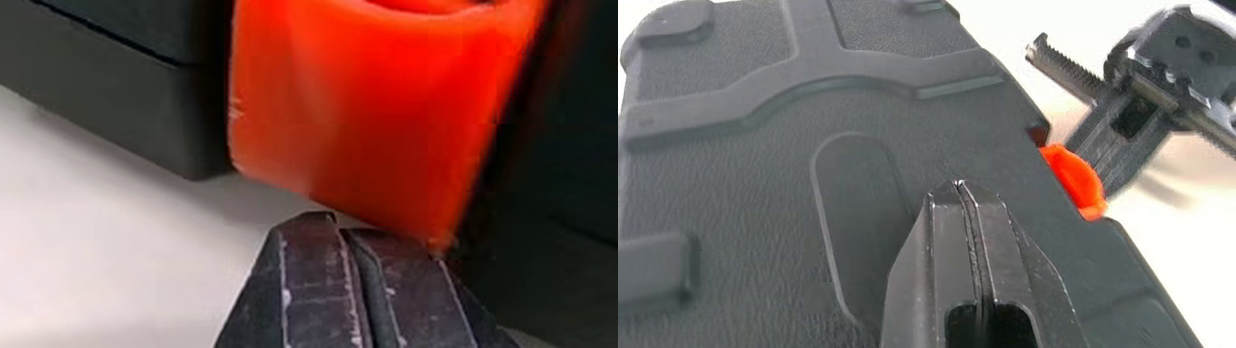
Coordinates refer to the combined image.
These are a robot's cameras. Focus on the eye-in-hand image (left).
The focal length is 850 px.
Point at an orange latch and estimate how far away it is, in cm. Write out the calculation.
Pixel: (382, 97)
Edge pixels: (235, 3), (503, 111)
Size in the image = √((503 − 235)² + (111 − 3)²) = 289 px
Physical size ≈ 2.7 cm
Distance from the camera = focal length × physical size / size in the image = 850 × 2.7 / 289 = 7.9 cm
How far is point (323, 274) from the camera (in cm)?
7.8
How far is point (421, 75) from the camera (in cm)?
7.5
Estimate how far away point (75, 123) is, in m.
0.12
